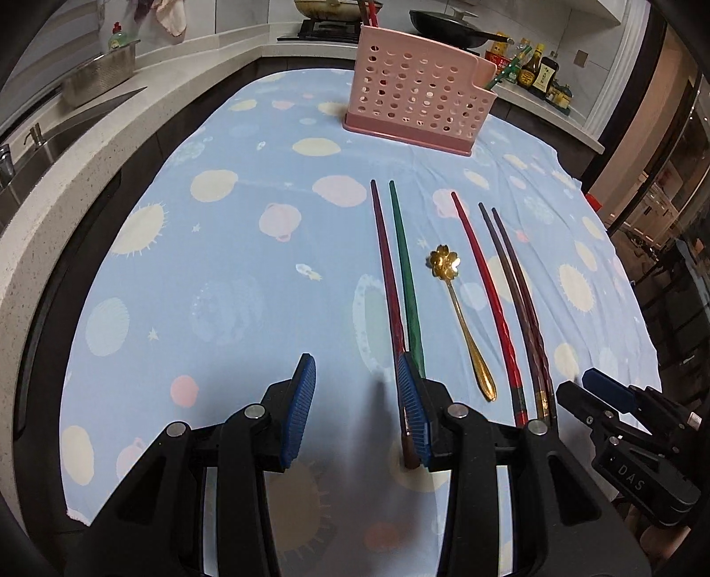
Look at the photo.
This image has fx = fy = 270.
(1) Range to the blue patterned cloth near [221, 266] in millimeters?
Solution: Approximately 178 millimetres.
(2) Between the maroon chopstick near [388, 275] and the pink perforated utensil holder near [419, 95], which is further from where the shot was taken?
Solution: I'd go with the pink perforated utensil holder.
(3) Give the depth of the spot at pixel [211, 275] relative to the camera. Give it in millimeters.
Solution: I'd say 173 millimetres.
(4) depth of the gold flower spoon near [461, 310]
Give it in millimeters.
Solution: Roughly 188 millimetres from the viewpoint.
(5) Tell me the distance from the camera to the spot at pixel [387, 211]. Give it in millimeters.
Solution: The depth is 233 millimetres.
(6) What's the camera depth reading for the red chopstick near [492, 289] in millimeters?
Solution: Approximately 201 millimetres.
